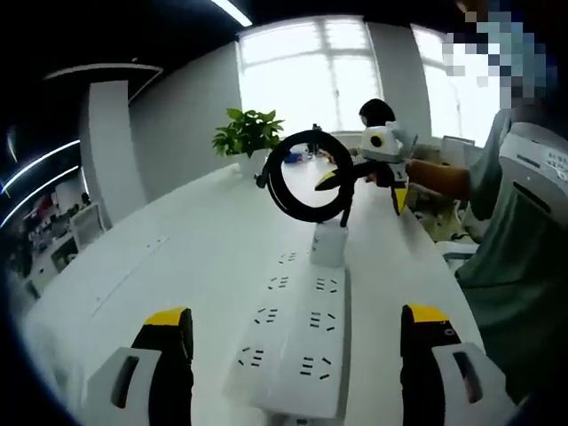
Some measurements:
measured distance the white rectangular power strip at (297, 338) to the spot at pixel (161, 161) (centimetres)	344.4
the spot at pixel (211, 88) minus the spot at pixel (391, 330) depth (centimetres)	173.3
the spot at pixel (273, 224) vs the spot at pixel (366, 153) depth delta (centimetres)	5.5
Euclidean the spot at pixel (381, 352)–the spot at pixel (391, 330) (centimetres)	2.8
the white rectangular power strip at (297, 338) depth from viewpoint (centimetres)	13.6
